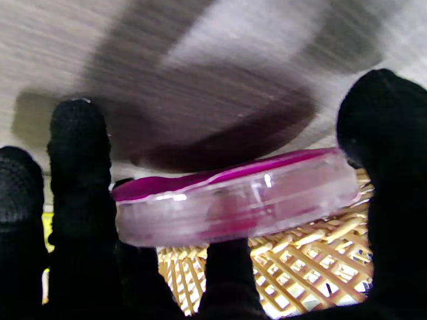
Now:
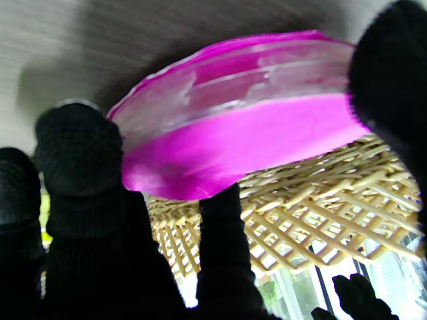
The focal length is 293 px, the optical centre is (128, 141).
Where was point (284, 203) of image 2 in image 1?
[326, 236]
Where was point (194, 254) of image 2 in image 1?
hidden
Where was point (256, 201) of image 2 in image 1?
[292, 233]
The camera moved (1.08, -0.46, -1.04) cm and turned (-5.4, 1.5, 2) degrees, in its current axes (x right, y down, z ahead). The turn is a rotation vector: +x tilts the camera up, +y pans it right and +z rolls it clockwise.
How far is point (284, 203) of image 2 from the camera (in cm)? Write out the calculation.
Same point in image 1: (326, 236)
Lens distortion: small
Corrected for the turn = (326, 236) rotated by (5.4, -1.5, -2) degrees = (313, 199)
Parallax in x = 313 - 284 = 29 px
Pixels from centre = 313 - 128 = 185 px
Depth = (focal length * move right - pixels from centre * move ahead) / parallax = (293 * 1.08 - 185 * (-1.04)) / 29 = (316.44 - (-192.4)) / 29 = 508.84 / 29 = 17.5 cm
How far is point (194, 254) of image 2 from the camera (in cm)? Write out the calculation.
Same point in image 1: hidden, so can't triangulate
Depth by eye ≈ 21.7 cm
